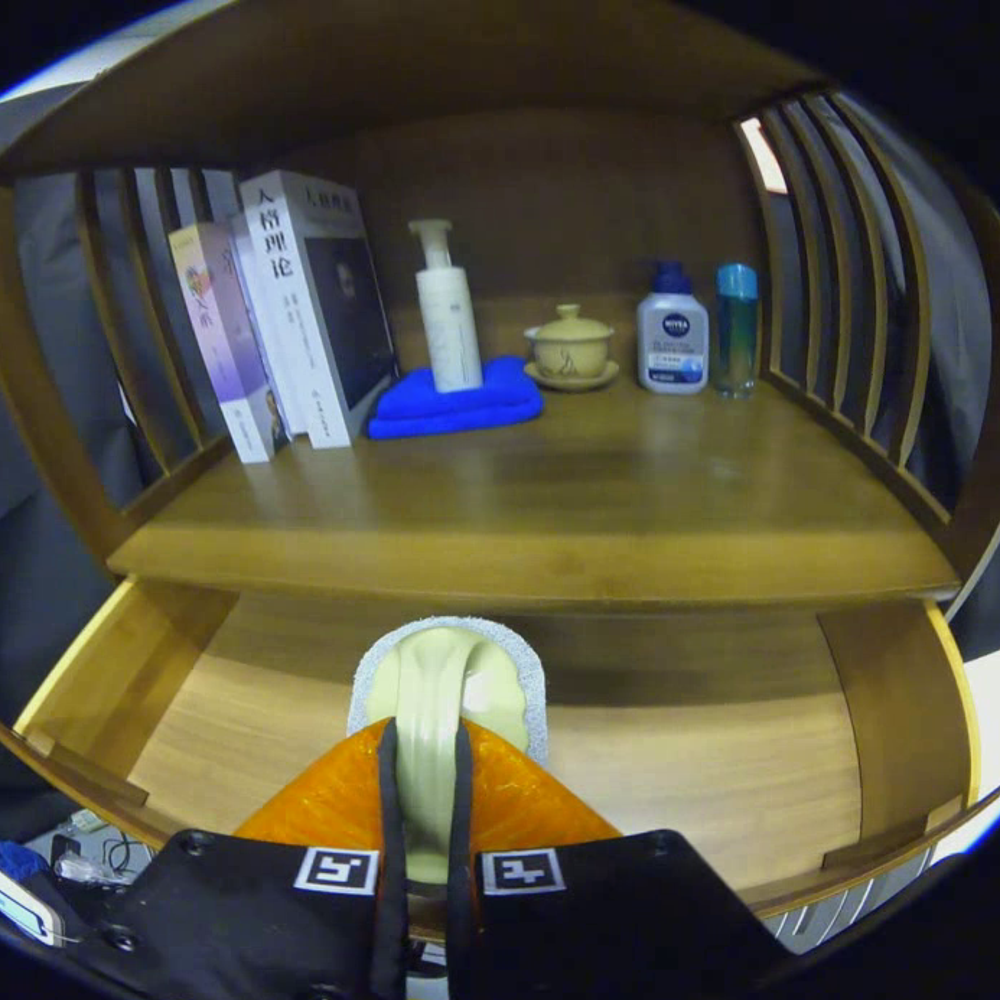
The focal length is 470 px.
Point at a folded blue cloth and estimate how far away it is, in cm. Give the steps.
Position in the image: (452, 404)
Edges: (373, 411), (537, 385)
Apparent span = √((537 − 373)² + (411 − 385)²) = 166 px
Physical span ≈ 12.8 cm
Distance = focal length × physical span / apparent span = 470 × 12.8 / 166 = 36.2 cm
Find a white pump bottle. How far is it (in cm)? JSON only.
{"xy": [446, 310], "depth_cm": 34.3}
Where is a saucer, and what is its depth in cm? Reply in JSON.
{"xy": [573, 383], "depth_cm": 36.7}
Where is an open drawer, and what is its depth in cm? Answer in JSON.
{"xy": [684, 751], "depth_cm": 21.2}
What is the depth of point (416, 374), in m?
0.445
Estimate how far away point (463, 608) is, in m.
0.202
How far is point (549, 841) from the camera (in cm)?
7.2
